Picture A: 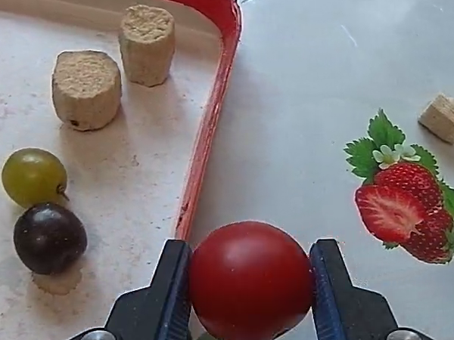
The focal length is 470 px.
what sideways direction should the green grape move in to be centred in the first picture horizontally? Right.
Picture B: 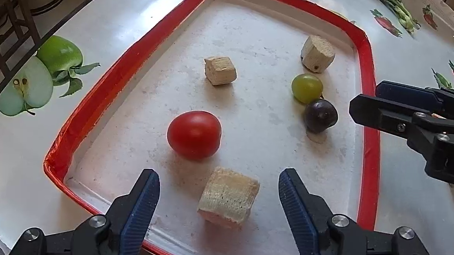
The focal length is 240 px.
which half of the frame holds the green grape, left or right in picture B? Right.
